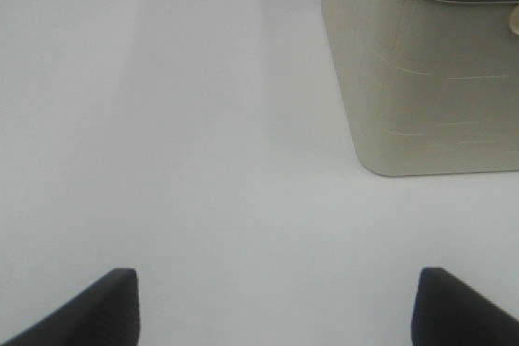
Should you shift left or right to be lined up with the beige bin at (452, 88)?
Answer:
right
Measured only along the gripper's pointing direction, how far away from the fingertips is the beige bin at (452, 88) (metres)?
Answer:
0.264
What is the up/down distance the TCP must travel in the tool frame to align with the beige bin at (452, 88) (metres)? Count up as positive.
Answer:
+0.008
